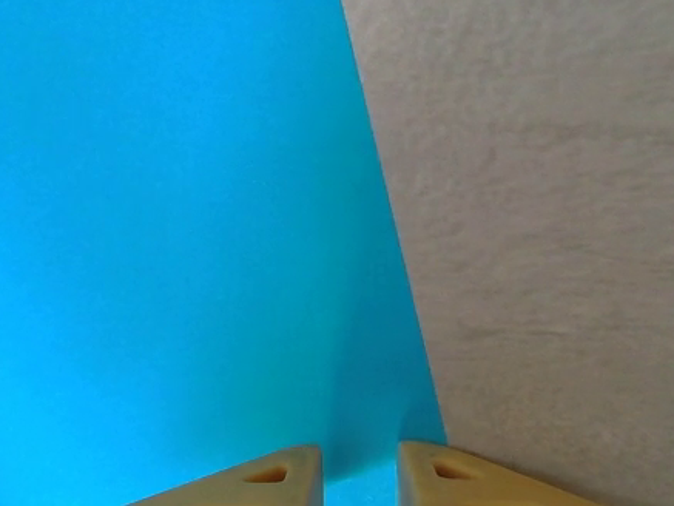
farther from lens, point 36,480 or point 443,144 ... Point 36,480.
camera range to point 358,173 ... 7.0 centimetres.
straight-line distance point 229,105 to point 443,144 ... 2.6 centimetres.
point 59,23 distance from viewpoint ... 7.5 centimetres.
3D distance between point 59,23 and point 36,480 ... 8.0 centimetres.
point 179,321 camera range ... 8.9 centimetres.
